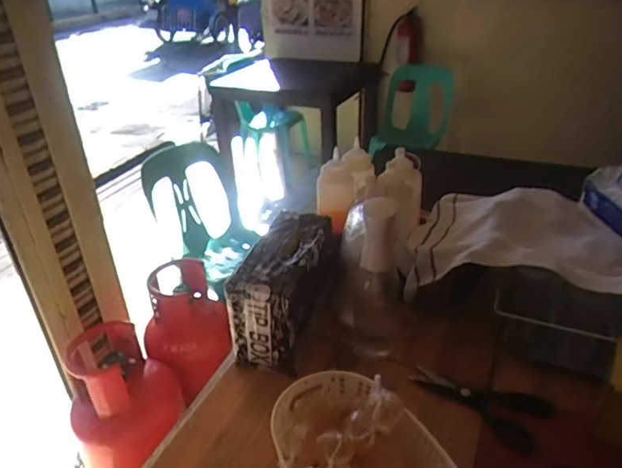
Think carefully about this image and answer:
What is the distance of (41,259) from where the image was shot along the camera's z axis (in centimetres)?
120.9

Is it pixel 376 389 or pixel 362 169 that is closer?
pixel 376 389

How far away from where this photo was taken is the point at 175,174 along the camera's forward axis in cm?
188.4

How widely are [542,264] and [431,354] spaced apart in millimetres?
240

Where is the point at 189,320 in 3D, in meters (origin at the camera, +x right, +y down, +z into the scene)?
(-0.367, 0.259, 1.486)

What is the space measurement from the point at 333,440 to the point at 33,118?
1.00m

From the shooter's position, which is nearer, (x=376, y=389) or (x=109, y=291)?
(x=376, y=389)

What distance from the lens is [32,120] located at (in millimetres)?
1127

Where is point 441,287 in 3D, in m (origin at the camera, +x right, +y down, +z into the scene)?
(0.217, 0.089, 0.819)

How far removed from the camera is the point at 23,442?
5.048 ft

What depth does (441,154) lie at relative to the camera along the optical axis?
5.868 ft

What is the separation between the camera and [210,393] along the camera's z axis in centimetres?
76.4

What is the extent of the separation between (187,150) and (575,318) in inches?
57.51

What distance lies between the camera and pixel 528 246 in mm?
806

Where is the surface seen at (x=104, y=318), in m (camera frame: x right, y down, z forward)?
(-0.605, 0.246, 1.448)

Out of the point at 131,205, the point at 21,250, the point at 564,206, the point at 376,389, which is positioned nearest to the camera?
the point at 376,389

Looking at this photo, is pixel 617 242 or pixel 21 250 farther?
pixel 21 250

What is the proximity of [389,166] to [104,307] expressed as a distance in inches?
37.79

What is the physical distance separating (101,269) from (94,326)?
0.541 feet

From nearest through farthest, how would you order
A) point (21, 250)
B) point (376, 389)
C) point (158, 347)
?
point (376, 389) → point (21, 250) → point (158, 347)

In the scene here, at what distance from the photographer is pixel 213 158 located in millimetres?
1961

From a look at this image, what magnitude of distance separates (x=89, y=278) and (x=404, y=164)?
36.98 inches

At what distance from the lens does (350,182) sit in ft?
3.16
